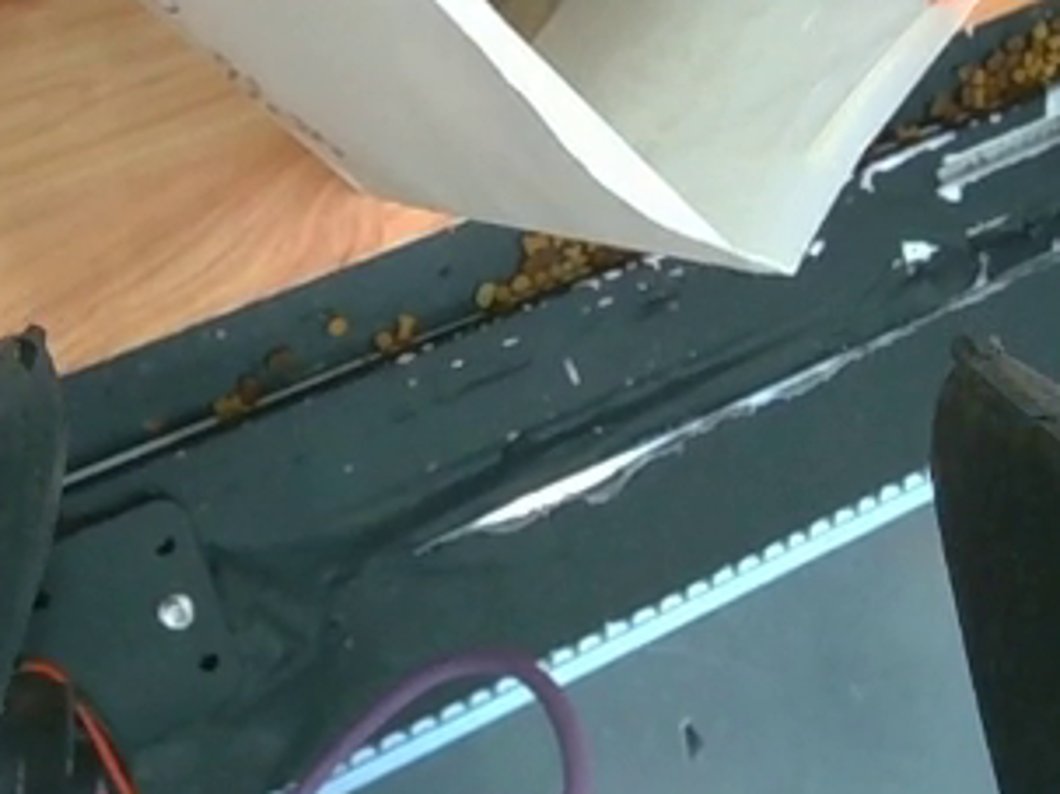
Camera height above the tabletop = 47.9cm
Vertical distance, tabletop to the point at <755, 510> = 0.0cm
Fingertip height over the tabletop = 33.9cm
